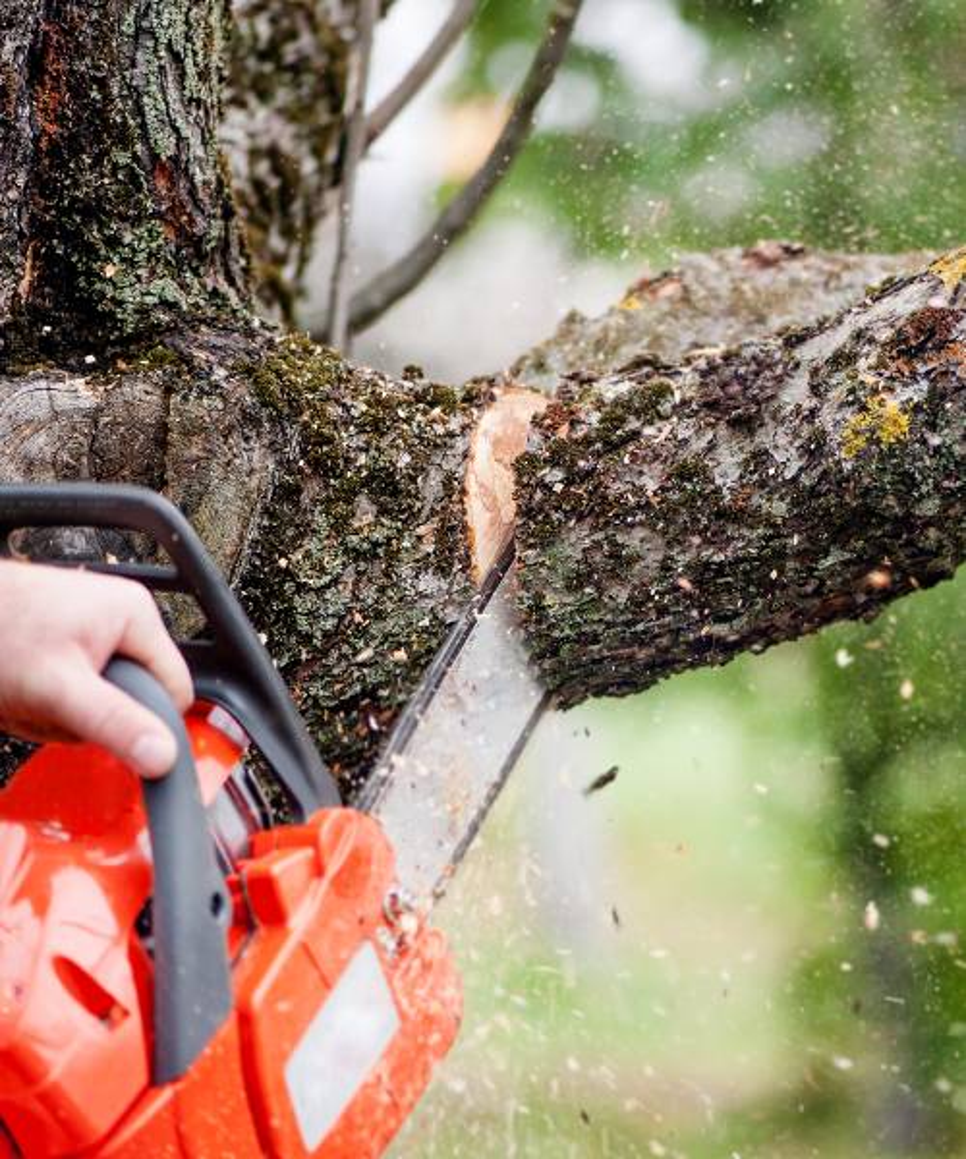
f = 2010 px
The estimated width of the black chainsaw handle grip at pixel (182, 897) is 25 mm.
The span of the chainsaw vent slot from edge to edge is 9 mm.
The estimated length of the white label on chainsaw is 70 mm.
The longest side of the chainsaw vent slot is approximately 30 mm.
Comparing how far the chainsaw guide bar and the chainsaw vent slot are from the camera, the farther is the chainsaw guide bar.
